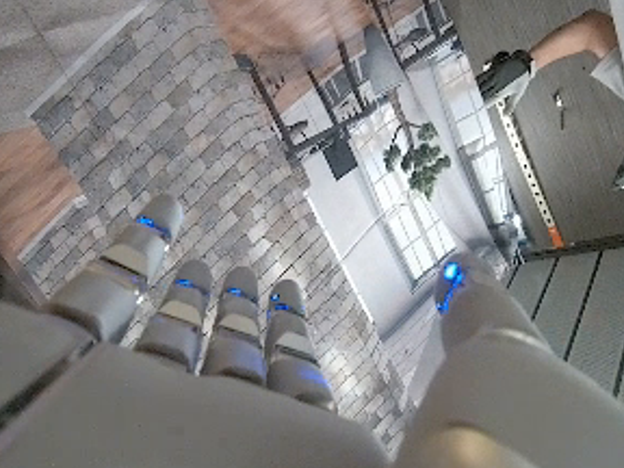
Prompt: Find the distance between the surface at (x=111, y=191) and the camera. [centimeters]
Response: Roughly 52.3 centimeters from the viewpoint.

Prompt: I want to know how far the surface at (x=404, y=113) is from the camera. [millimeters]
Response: About 914 millimeters from the camera.

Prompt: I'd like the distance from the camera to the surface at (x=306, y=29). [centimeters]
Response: 77.3 centimeters, roughly.

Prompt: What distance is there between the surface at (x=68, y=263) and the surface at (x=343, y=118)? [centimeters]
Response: Close to 48.1 centimeters.

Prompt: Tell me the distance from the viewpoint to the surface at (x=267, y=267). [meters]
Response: It's roughly 0.651 meters from the lens.

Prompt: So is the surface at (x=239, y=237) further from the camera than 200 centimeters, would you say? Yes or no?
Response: no

